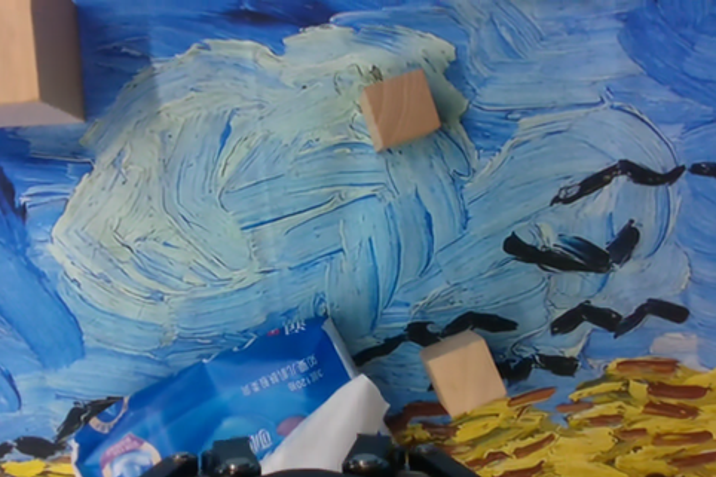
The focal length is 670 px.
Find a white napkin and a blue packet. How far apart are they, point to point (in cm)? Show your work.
White napkin: at (349, 415), depth: about 28.5 cm
Blue packet: at (247, 393), depth: about 31.6 cm
Difference across the image: about 4.7 cm
Depth difference = 31.6 - 28.5 = 3.1 cm
Distance = sqrt(difference across the image^2 + depth difference^2) = sqrt(4.7^2 + 3.1^2) = 5.6 cm
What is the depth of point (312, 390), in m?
0.308
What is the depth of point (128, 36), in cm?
34.1
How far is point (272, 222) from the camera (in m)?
0.350
